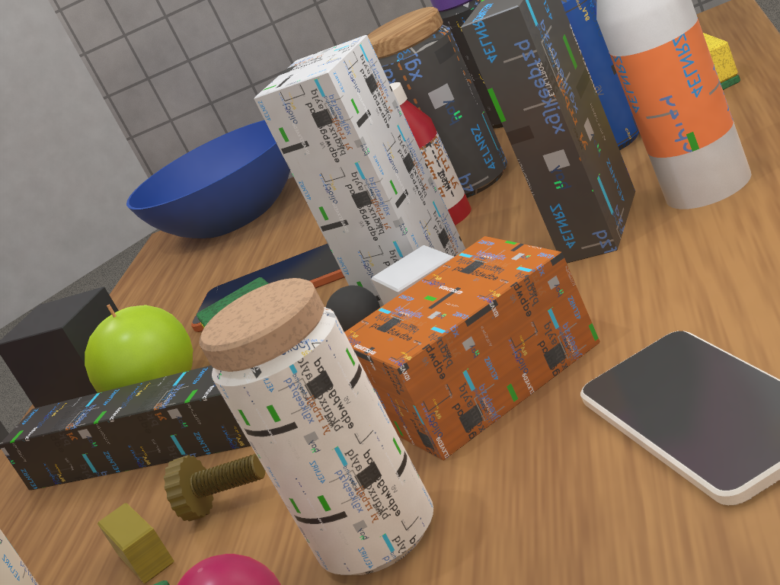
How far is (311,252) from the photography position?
1.041 metres

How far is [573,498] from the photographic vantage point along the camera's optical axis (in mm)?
579

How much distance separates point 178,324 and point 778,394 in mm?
483

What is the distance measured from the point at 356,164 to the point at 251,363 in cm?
29.9

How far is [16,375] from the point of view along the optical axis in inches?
38.38

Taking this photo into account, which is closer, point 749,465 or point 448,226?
point 749,465

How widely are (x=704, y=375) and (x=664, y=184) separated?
0.237 metres

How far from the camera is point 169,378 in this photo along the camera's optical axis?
0.827m

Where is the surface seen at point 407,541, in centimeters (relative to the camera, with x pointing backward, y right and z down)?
(-59.1, 0.9, 12.3)

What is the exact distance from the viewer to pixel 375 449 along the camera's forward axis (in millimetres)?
577

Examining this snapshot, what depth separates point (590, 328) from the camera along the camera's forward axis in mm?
695

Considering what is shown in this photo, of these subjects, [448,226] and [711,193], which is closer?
[711,193]

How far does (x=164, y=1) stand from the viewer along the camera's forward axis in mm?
1337

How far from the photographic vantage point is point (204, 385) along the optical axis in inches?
31.00

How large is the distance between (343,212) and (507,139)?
1.019 feet

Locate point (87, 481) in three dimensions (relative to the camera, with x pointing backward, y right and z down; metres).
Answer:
(-0.845, -0.214, 0.134)

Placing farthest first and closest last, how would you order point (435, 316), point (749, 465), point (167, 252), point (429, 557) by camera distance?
point (167, 252)
point (435, 316)
point (429, 557)
point (749, 465)
